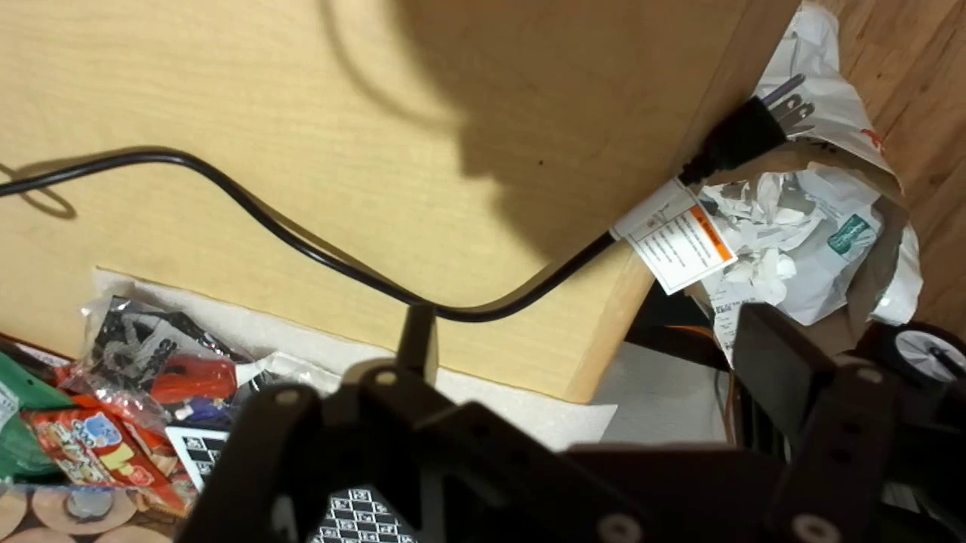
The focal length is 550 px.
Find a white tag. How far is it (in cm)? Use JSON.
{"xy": [669, 231], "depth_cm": 31.9}
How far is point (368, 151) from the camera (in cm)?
33.6
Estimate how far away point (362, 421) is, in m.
0.112
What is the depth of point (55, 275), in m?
0.473
